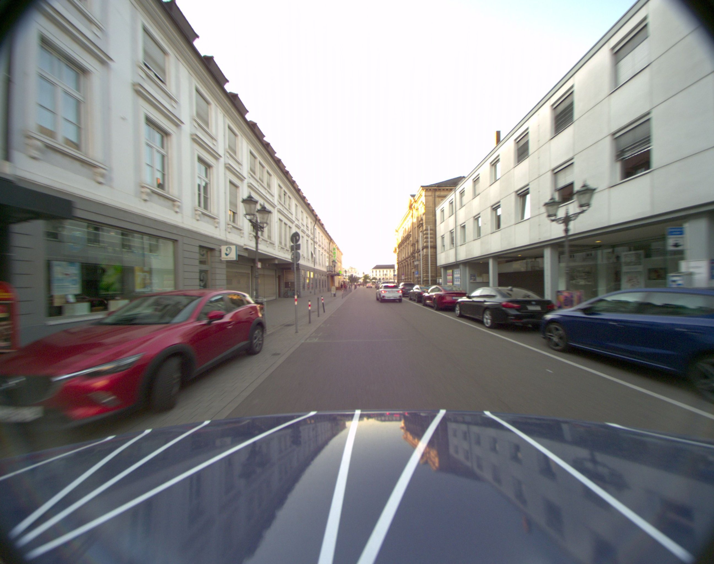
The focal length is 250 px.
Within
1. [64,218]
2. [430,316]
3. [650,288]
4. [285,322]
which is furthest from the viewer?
[650,288]

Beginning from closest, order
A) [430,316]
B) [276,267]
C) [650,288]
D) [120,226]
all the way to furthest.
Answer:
[120,226], [430,316], [650,288], [276,267]

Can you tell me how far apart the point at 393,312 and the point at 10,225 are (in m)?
12.7

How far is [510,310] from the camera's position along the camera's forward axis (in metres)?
7.52

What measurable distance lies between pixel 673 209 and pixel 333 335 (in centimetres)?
1181

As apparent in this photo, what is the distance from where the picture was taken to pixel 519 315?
7.49m

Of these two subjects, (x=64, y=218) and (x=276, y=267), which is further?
(x=276, y=267)

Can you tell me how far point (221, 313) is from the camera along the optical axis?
523 cm

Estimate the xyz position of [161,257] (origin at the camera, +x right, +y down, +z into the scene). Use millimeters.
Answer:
(-7510, -1054, 9534)

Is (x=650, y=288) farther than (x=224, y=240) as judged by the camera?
Yes

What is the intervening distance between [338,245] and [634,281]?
57.1m

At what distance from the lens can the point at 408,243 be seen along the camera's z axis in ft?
194

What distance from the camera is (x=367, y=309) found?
1621 centimetres

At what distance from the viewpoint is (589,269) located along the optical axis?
14.7m

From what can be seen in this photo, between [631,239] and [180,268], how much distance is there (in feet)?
65.0

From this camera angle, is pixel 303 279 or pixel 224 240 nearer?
pixel 224 240

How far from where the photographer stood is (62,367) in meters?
2.66

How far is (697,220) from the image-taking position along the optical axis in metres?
7.87

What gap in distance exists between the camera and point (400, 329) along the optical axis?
8880mm

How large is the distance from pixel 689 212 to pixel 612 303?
7.20m

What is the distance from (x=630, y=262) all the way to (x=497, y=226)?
8.36 meters

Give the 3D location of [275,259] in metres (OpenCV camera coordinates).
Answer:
(-6.71, -2.05, 20.25)

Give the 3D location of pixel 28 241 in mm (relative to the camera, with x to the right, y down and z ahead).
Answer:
(-7006, -919, 5325)
